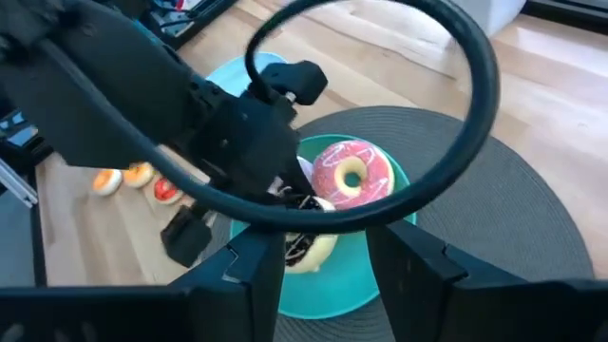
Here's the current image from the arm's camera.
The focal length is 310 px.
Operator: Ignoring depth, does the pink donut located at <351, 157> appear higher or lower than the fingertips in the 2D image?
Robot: Higher
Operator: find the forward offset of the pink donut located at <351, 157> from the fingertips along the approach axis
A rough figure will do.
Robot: 8in
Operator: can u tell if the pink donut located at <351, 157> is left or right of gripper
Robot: Right
